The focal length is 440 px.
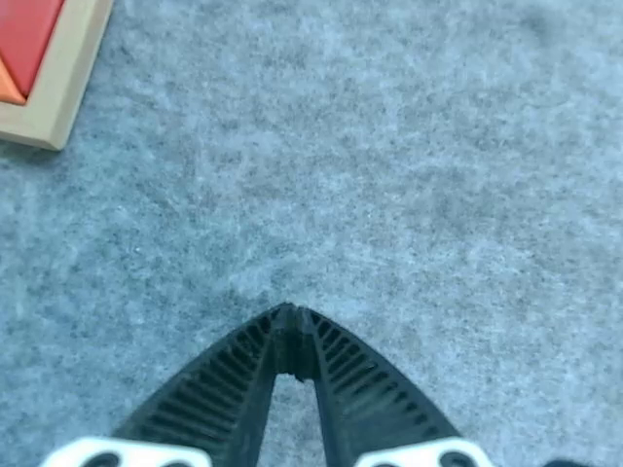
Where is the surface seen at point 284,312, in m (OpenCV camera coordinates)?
(-0.010, 0.021, 0.119)

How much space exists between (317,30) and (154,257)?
9.3cm

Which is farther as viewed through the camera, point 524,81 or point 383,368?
point 524,81

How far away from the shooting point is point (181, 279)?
13.6cm

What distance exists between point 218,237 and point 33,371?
6.6cm

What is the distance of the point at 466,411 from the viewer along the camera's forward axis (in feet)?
0.43

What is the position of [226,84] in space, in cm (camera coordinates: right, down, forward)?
(-3.2, -5.0, 14.6)

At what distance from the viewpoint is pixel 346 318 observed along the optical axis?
0.445 ft

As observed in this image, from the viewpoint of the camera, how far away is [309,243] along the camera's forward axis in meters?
0.14

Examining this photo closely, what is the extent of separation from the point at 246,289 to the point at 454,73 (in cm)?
10.0

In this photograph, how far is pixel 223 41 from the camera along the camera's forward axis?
5.87 inches

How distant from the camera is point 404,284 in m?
0.14

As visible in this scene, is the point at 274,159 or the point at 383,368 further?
the point at 274,159

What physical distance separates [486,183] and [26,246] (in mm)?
146

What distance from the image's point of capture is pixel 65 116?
0.449 feet

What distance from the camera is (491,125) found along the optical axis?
0.480 ft

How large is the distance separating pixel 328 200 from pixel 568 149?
8.1 cm

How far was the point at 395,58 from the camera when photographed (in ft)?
0.49

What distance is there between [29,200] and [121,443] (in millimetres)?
98

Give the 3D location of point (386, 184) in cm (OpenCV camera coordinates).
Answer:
(2.1, -1.6, 14.3)

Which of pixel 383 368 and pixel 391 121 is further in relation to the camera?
pixel 391 121
